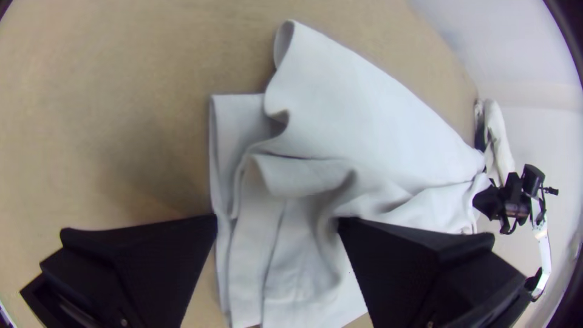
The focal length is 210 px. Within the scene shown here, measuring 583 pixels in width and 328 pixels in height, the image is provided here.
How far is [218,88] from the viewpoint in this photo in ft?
0.348

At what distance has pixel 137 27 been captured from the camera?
79 millimetres

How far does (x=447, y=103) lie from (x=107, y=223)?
44.5cm

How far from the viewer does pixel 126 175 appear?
8.9 centimetres

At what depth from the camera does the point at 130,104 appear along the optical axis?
86 mm

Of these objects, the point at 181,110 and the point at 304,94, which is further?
the point at 304,94

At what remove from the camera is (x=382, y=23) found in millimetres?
164

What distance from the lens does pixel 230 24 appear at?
10.3 cm

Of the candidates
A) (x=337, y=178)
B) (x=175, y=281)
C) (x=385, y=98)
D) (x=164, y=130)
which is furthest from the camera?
(x=385, y=98)

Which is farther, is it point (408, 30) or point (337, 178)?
point (408, 30)

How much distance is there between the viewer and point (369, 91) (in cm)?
14.8

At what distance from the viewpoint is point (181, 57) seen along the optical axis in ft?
0.309

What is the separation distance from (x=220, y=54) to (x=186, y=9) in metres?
0.039

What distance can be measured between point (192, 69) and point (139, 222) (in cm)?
8.8

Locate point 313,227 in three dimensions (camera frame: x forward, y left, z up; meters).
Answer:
(0.123, -0.023, -0.036)

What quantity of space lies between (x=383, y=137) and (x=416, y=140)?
0.225 ft

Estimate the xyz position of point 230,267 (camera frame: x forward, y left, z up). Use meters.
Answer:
(0.116, 0.028, -0.061)

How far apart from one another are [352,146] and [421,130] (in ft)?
0.417

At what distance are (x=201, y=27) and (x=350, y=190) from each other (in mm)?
133

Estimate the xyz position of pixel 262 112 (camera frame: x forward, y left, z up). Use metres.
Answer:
(0.109, 0.008, 0.029)

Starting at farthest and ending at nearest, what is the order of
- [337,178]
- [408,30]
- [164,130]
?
[408,30] → [337,178] → [164,130]

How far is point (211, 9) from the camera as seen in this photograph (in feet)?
0.314
